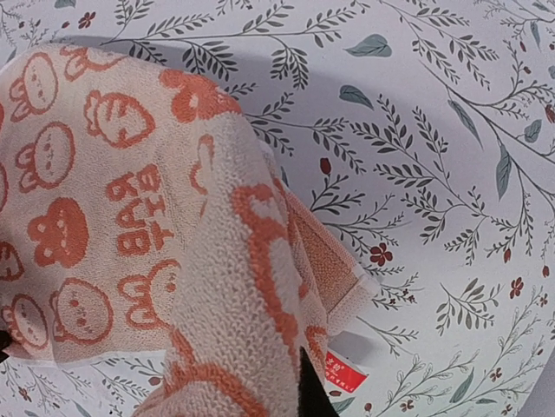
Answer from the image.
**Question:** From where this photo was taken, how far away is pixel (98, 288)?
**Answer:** 17 centimetres.

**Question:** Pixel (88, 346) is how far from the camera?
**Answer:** 17 centimetres.

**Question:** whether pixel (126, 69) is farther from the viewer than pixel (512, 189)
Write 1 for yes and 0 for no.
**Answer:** 0

